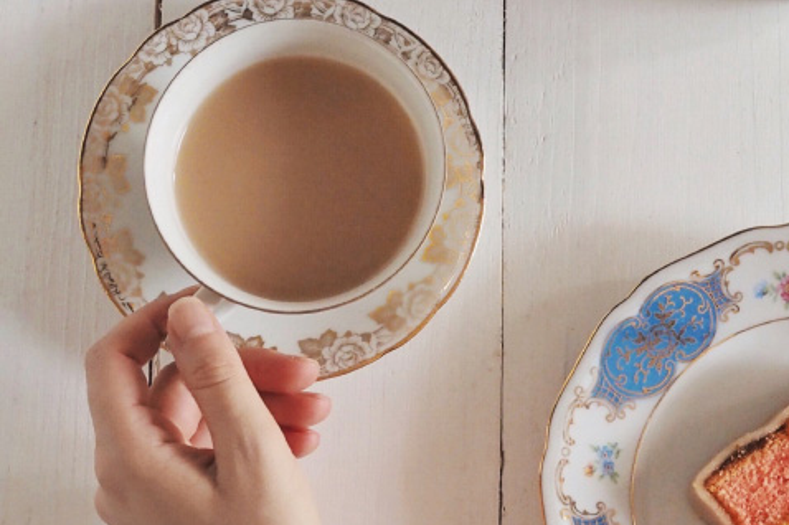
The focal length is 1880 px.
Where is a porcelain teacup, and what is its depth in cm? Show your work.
Location: (230, 66)
Opposite edges: (151, 212), (418, 80)
Span in pixels = √((418 - 151)² + (212 - 80)²) = 298 px
True span ≈ 9.7 cm
Distance = focal length × true span / span in pixels = 1880 × 9.7 / 298 = 61.2 cm
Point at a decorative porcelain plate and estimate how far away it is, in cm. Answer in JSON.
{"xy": [740, 382], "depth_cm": 63.2}
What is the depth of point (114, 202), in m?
0.617
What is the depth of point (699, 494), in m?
0.616
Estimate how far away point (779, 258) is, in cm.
62.2
